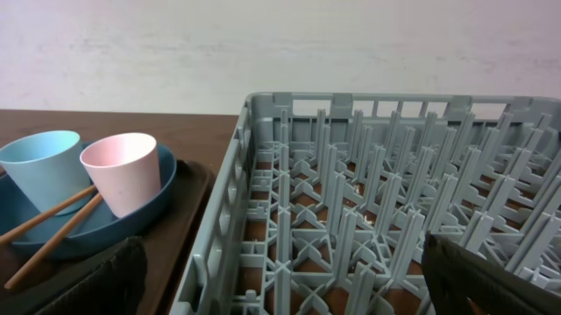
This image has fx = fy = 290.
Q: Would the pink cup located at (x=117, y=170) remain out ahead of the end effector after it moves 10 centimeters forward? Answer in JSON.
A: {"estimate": true}
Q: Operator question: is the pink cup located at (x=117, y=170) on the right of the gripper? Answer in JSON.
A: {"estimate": false}
